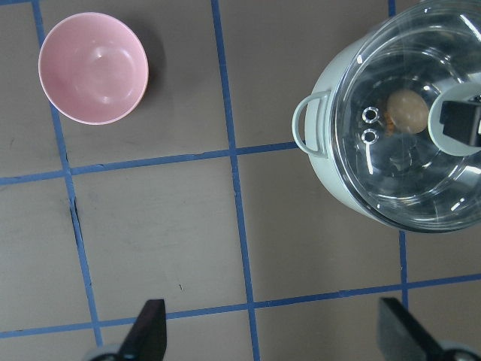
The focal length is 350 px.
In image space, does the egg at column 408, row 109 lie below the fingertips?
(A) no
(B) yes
A
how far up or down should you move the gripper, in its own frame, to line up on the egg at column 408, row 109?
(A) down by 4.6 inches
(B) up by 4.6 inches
B
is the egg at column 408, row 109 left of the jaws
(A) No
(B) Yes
A
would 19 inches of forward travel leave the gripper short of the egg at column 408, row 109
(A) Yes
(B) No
B
